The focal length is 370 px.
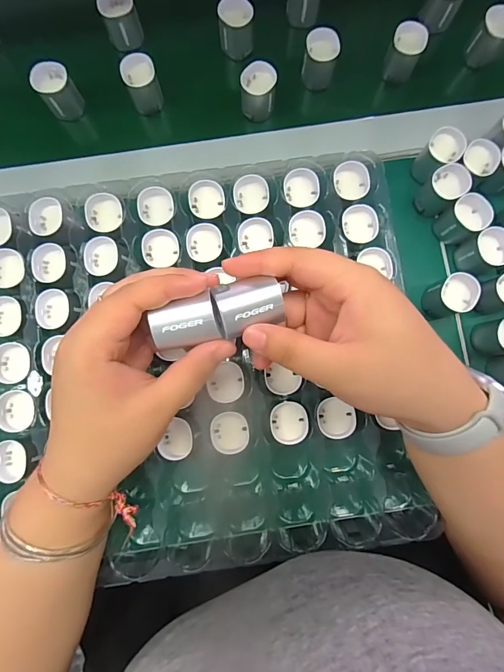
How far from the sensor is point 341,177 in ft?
0.995

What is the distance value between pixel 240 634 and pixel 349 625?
0.199 ft

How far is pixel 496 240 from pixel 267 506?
0.283 metres

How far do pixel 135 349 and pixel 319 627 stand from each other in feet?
0.600

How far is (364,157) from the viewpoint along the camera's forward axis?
29.5cm

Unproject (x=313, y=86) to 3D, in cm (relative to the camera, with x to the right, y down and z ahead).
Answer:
(5.7, -23.4, 35.0)

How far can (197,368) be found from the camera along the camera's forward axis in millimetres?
204

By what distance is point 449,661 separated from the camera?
0.577 ft

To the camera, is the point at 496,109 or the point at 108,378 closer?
the point at 108,378

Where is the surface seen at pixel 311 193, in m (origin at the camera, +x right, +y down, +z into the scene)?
(0.048, -0.115, 0.303)

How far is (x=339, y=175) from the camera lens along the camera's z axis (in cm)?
30.4

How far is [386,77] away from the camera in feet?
1.159

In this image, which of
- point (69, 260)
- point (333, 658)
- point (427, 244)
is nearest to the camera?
point (333, 658)

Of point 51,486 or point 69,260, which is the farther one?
point 69,260

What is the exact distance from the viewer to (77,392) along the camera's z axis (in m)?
0.191

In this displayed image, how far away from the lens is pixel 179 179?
29.0 cm

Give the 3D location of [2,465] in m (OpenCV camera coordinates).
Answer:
(-0.186, 0.097, 0.280)

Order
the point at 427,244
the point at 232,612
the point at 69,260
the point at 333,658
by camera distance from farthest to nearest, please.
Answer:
the point at 427,244 > the point at 69,260 > the point at 232,612 > the point at 333,658

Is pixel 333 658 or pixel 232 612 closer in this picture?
pixel 333 658

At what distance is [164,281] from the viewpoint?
19.2 centimetres

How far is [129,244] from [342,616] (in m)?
0.275

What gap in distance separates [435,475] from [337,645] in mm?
117
